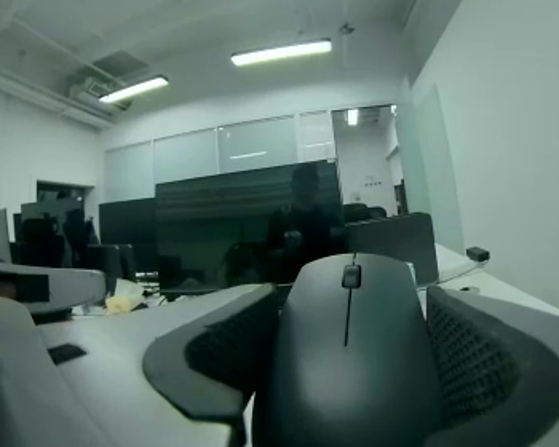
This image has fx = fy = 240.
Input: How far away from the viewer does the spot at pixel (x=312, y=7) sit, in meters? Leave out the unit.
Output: 2.735
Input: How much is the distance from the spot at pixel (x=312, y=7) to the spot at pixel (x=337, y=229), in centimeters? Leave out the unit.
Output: 381.3
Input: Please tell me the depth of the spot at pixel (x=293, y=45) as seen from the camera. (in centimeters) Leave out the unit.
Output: 254.1
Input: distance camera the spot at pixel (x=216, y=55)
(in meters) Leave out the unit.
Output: 3.858
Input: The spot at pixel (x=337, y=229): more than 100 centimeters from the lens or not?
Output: no
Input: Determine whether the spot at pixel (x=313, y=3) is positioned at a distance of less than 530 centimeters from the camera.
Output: yes
